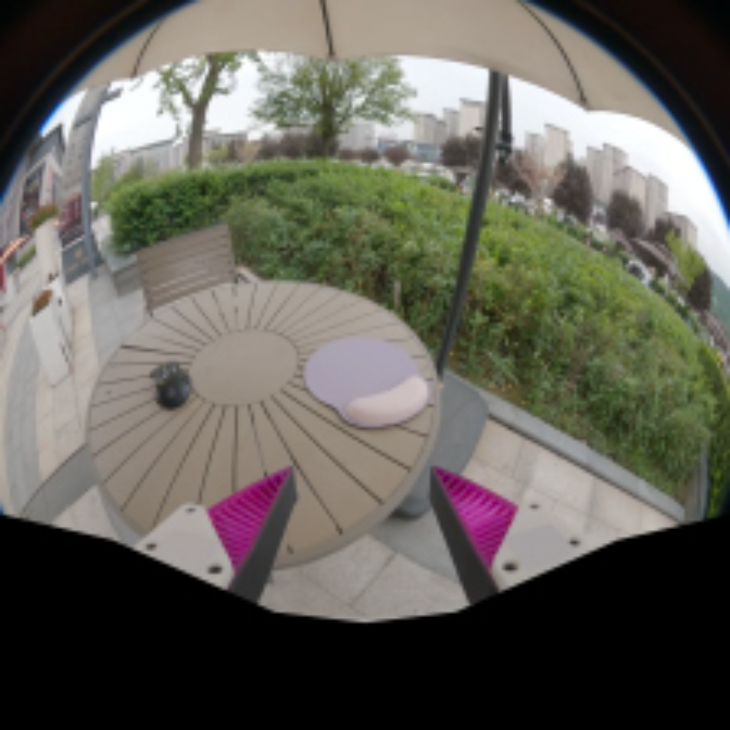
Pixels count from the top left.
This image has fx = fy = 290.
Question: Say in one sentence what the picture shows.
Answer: A gripper with magenta ribbed inner fingers faces a round slatted outdoor table holding a lavender mat with a pale wrist rest and a small dark object, with a chair, a green hedge and tall buildings beyond.

Question: How far is the pale lavender oval mouse mat at pixel <369, 386> from me, looking through this camera in cm? No need to be exact. Number only.
Answer: 55

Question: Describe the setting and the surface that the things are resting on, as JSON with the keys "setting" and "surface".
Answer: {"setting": "outdoor paved patio beside a hedge", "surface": "round slatted table"}

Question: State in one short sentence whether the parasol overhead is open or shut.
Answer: The parasol is open.

